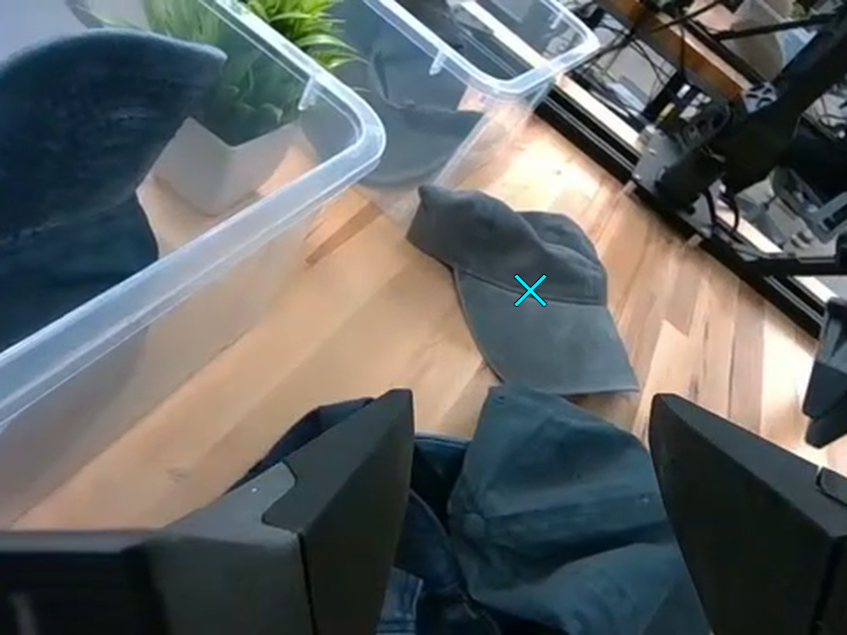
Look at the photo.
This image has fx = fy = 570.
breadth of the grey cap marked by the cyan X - 0.179 m
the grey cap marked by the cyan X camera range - 0.440 m
